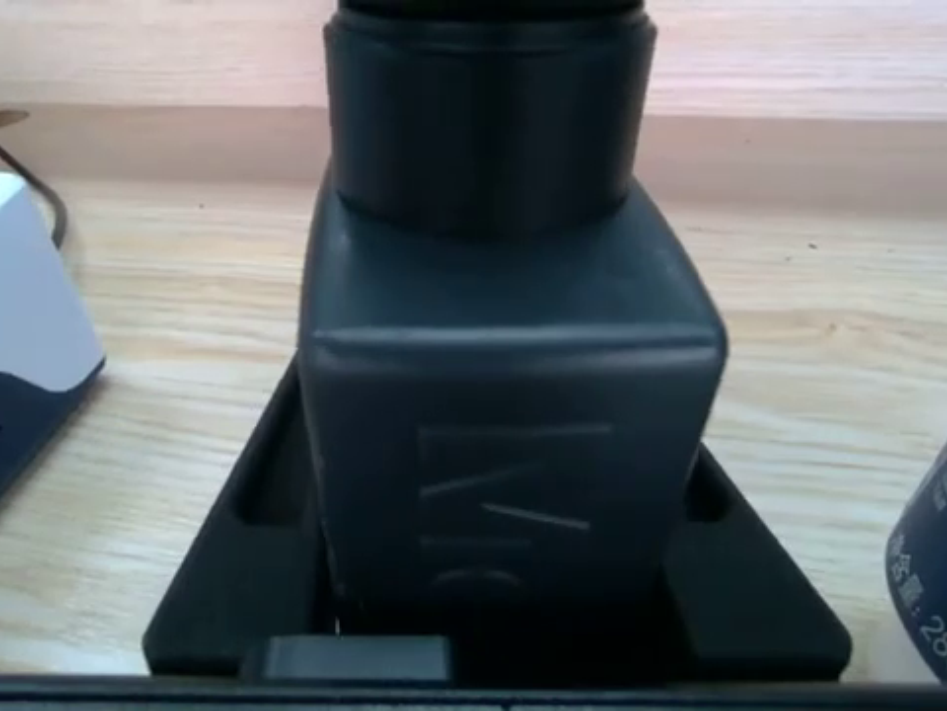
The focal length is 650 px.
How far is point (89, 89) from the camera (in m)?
0.47
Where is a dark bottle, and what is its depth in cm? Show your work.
Pixel: (513, 332)
Endpoints: (300, 315), (717, 315)
Size in the image = 717 - 300 = 417 px
Real size ≈ 3.7 cm
Distance = focal length × real size / size in the image = 650 × 3.7 / 417 = 5.8 cm
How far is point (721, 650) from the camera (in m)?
0.07
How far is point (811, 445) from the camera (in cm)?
18.1
